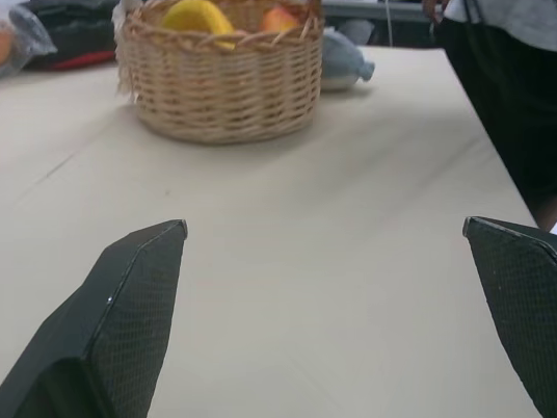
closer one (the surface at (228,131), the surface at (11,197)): the surface at (11,197)
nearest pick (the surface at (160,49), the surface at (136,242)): the surface at (136,242)
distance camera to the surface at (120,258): 7.3 cm
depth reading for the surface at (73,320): 6.1 cm
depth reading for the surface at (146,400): 7.4 cm
